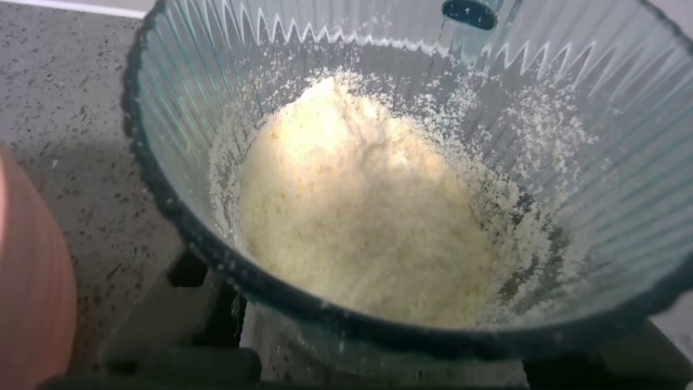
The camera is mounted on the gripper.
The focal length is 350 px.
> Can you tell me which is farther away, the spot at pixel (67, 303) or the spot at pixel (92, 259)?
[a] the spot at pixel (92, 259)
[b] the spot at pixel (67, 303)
[a]
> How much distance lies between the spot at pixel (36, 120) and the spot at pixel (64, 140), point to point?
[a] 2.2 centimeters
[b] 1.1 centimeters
[a]
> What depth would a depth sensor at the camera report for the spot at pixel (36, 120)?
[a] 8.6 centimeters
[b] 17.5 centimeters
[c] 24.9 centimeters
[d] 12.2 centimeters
[b]
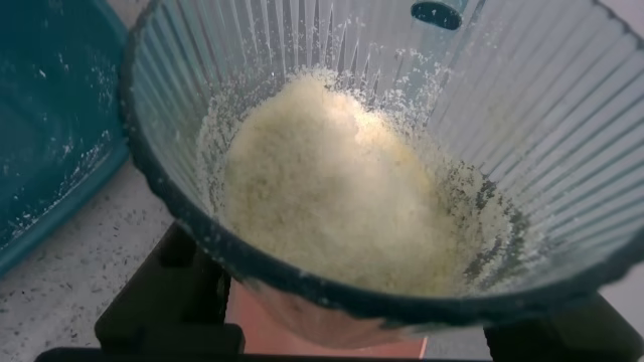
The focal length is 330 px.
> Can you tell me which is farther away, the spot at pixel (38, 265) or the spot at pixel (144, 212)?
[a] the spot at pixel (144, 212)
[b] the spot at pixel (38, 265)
[a]
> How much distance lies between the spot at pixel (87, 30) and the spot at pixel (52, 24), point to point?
1.8 centimeters
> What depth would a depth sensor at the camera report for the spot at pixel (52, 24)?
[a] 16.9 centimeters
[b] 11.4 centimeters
[a]
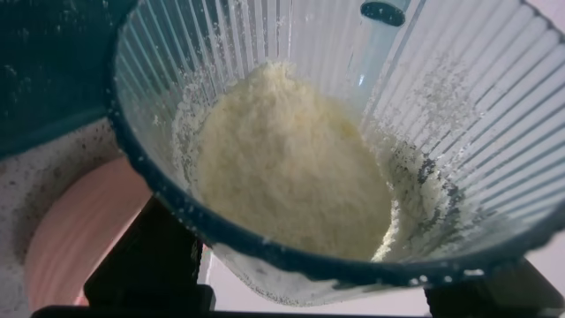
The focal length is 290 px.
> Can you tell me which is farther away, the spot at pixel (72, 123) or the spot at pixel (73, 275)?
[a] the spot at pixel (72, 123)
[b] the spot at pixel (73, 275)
[b]
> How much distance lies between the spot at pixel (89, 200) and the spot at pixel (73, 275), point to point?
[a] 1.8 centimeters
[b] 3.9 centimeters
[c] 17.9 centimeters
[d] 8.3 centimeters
[b]
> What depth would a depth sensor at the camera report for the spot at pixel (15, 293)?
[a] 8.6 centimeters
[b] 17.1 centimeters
[b]
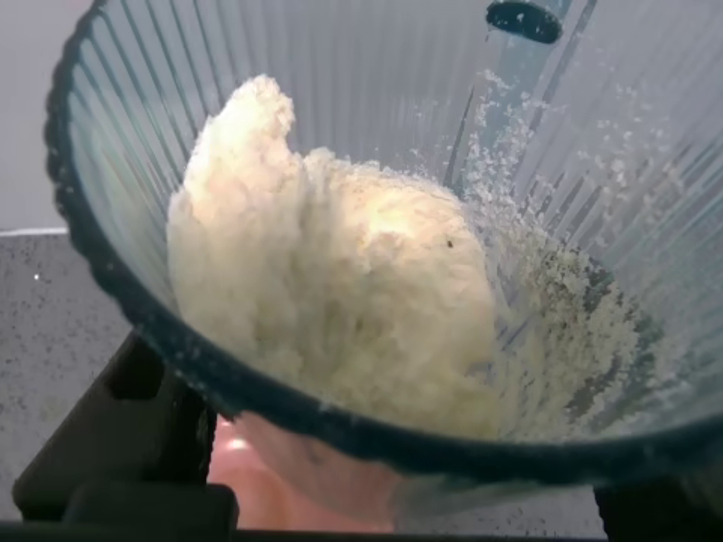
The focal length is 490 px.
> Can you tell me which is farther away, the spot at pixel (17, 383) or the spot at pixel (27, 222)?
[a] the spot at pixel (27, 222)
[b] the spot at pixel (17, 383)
[a]
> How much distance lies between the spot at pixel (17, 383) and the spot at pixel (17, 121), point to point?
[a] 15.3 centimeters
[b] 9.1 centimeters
[a]
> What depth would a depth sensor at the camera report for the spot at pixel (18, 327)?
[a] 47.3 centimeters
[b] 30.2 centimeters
[b]
